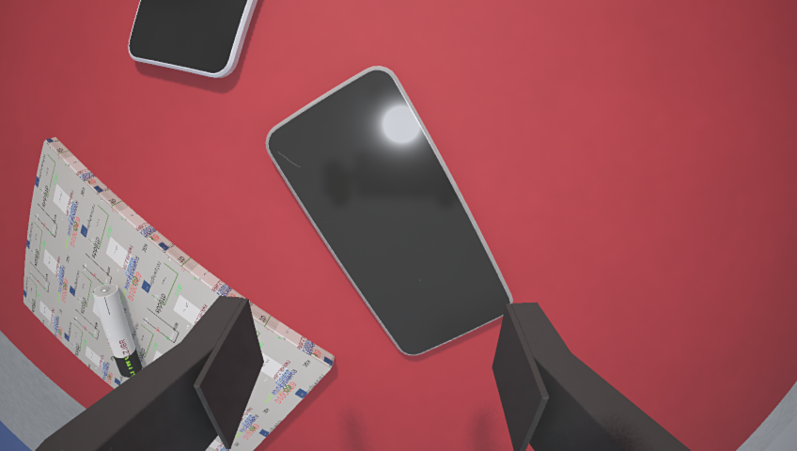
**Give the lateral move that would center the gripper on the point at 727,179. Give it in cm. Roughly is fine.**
Something like 22 cm to the right.

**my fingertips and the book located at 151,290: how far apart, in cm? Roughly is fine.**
Around 17 cm, I'd say.

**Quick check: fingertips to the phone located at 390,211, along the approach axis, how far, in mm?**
I'd say 86 mm.

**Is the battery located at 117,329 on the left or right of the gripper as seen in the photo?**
The battery located at 117,329? left.

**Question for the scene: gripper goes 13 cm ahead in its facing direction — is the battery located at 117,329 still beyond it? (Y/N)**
N.

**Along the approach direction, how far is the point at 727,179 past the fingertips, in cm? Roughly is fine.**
9 cm forward.

